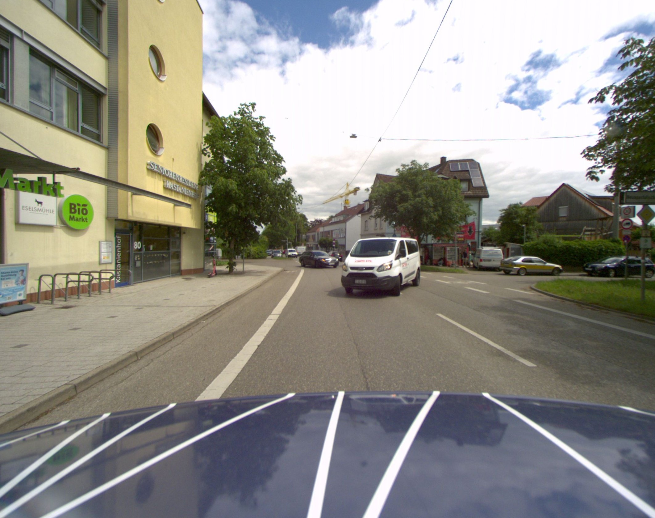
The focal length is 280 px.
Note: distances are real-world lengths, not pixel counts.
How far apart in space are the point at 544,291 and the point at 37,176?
16.3m

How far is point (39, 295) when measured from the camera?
831 cm

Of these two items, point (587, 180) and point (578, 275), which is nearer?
point (587, 180)

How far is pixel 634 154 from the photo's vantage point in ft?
25.2

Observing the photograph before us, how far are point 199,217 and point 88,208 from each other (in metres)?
6.95

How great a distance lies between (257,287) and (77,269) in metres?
5.95

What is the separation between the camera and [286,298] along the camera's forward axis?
10.00 metres

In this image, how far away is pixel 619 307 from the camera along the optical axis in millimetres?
7577

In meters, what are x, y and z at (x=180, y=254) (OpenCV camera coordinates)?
(-8.26, -0.27, 16.41)

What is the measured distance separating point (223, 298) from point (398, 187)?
17.6 m

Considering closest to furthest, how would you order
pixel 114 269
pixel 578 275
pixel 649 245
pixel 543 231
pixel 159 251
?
1. pixel 114 269
2. pixel 159 251
3. pixel 578 275
4. pixel 649 245
5. pixel 543 231

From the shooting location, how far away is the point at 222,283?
1424cm

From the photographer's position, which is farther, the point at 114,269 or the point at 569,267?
the point at 569,267

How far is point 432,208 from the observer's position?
21.8 m

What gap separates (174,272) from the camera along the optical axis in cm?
1639

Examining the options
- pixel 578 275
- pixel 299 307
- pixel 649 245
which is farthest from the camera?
pixel 649 245

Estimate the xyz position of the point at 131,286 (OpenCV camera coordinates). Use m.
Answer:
(-8.16, 1.13, 12.26)

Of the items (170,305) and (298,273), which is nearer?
(170,305)

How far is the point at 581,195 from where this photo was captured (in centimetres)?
2729

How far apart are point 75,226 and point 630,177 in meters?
22.9

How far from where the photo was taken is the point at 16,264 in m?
7.84

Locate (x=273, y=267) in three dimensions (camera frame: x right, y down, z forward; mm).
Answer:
(-4948, 742, 26659)

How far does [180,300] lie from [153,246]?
8.64 m
